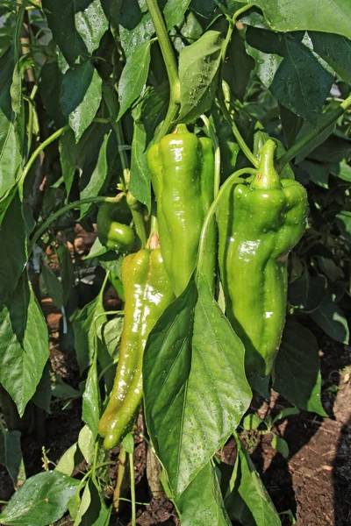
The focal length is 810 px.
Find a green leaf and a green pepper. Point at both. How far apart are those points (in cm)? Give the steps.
Green leaf: pixel (192, 384), depth ≈ 49.9 cm
Green pepper: pixel (259, 257), depth ≈ 55.1 cm
Offset in the image plane ≈ 9.2 cm
Depth offset = 55.1 - 49.9 = 5.2 cm
Distance = √(offset in the image plane² + depth offset²) = √(9.2² + 5.2²) = 10.6 cm
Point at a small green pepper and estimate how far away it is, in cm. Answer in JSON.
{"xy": [113, 228], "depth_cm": 63.5}
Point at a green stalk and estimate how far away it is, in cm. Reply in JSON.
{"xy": [125, 181], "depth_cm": 63.0}
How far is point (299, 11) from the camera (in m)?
0.45
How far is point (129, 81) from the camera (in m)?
0.55
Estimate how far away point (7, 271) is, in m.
0.58
